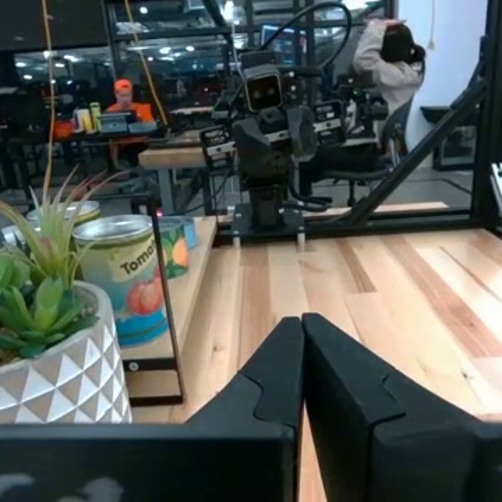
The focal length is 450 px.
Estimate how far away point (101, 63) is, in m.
3.418
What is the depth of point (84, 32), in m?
3.317
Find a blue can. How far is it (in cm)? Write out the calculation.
Pixel: (120, 269)
Edges: (110, 218), (133, 344)
Span in the image = sqrt((133 - 110)^2 + (344 - 218)^2) = 128 px
Physical span: about 10.9 cm
Depth = focal length * physical span / span in the image = 450 * 10.9 / 128 = 38.3 cm
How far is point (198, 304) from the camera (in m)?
0.560
